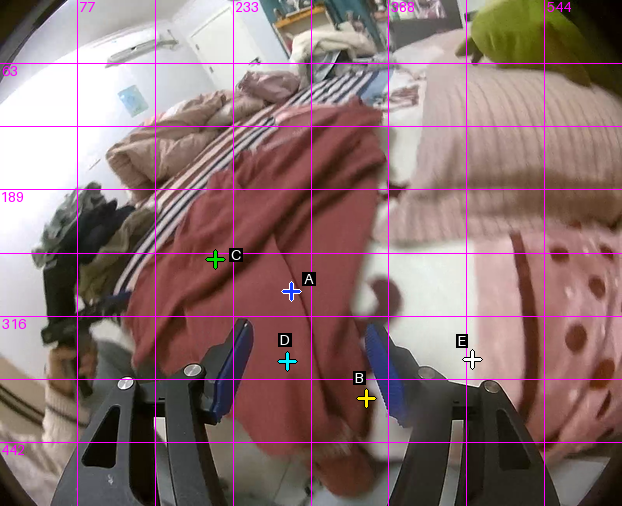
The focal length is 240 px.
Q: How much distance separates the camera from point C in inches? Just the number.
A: 9
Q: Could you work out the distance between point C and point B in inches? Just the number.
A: 8
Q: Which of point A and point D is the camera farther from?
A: point A
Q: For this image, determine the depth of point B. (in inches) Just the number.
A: 5
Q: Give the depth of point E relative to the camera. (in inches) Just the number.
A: 4
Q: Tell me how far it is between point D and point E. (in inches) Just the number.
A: 4
